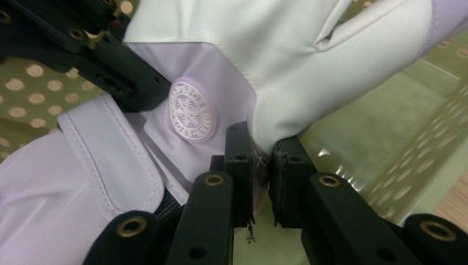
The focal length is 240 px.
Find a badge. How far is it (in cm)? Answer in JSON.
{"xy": [190, 108], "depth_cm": 9.9}
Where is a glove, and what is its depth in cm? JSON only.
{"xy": [276, 61], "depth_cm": 8.7}
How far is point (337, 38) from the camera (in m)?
0.078
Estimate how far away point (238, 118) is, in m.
0.102
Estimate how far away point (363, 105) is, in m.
0.181
